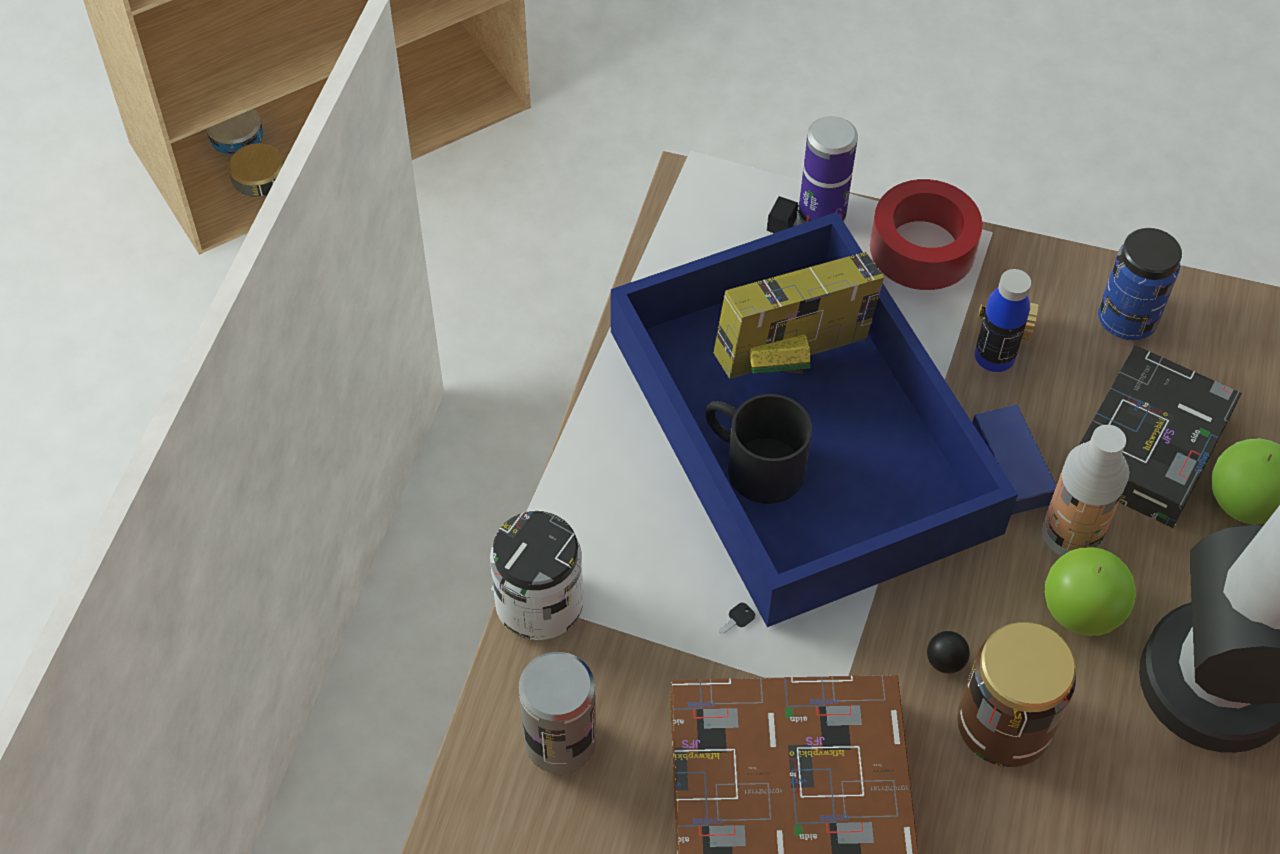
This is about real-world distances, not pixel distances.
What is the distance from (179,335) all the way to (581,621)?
118.7cm

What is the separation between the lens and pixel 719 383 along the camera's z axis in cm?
195.1

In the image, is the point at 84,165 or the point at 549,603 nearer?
the point at 549,603

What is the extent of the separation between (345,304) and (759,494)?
0.595m

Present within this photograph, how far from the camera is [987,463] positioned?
181.4 cm

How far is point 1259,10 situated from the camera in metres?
3.148

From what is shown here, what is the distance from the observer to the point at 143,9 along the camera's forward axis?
8.011 feet

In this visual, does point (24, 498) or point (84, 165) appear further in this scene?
point (84, 165)

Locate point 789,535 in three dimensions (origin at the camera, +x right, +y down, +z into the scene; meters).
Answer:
(0.147, 0.107, 1.851)

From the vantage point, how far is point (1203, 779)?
1.717 meters

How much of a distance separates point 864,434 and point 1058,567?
0.254 metres

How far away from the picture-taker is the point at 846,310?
1896 mm

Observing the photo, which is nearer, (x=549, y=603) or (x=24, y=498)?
(x=549, y=603)

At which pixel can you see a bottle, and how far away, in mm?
(1087,492), 1745 mm

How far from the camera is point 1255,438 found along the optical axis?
192.2cm

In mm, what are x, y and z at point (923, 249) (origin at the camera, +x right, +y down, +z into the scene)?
(300, -188, 1993)

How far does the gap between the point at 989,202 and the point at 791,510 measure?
119.6 cm

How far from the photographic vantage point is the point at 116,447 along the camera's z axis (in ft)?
8.706
